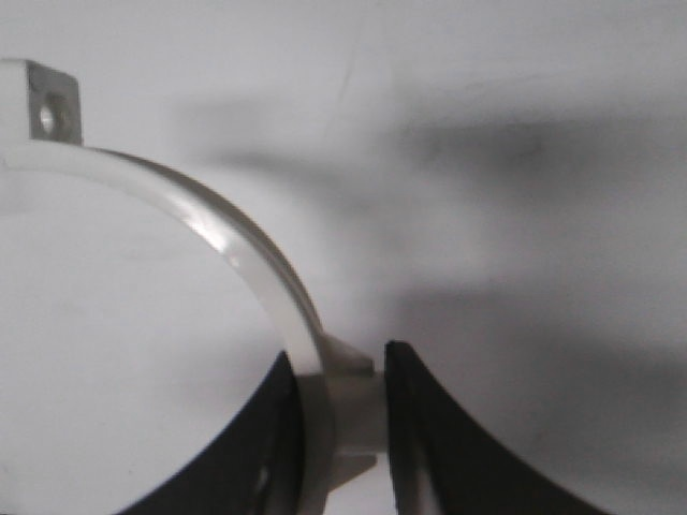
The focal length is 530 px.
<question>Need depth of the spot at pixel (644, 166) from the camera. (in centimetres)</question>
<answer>16.3</answer>
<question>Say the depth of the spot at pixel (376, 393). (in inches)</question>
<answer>4.2</answer>
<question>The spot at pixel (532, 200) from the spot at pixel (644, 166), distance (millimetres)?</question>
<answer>34</answer>
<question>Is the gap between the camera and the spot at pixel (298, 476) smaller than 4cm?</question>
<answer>Nope.</answer>
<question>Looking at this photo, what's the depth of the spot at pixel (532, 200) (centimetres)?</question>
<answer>16.7</answer>
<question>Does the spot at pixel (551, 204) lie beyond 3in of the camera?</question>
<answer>Yep.</answer>
